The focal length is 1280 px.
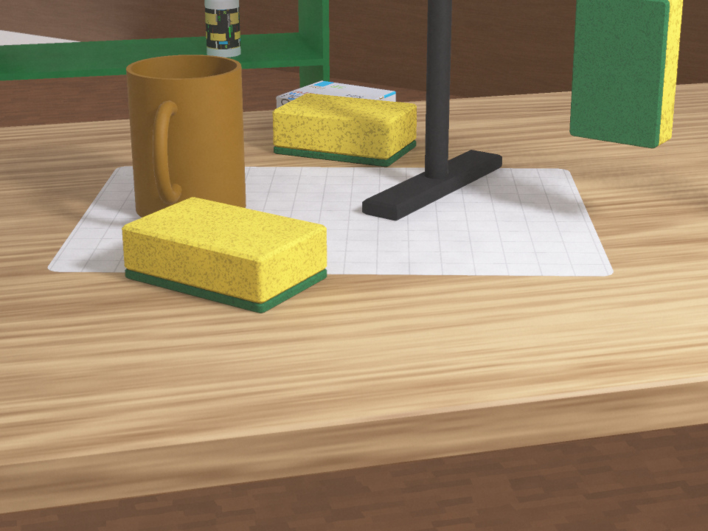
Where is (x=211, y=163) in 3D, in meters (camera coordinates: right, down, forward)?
(-0.101, -0.072, 0.905)

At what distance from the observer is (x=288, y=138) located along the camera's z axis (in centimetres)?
107.5

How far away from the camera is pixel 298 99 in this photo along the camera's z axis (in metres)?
1.11

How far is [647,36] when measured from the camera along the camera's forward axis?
2.718ft

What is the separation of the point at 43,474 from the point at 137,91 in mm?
359

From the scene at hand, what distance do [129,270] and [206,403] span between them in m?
0.18

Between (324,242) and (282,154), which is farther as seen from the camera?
(282,154)

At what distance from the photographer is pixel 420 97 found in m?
4.56

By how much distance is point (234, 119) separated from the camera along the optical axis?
35.87 inches

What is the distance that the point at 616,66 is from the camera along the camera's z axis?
84.7 cm

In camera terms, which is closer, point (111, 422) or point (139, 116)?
point (111, 422)

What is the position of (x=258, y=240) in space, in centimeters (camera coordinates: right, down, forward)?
(-5.8, -1.6, 78.2)

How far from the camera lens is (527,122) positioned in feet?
3.87

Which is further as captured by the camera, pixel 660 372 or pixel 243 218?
pixel 243 218

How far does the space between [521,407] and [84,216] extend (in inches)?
16.04

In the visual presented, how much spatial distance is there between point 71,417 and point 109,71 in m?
1.72

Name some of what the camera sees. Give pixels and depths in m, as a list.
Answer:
- sponge [345, 129]: 1.051 m

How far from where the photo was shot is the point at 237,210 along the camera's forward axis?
0.83m
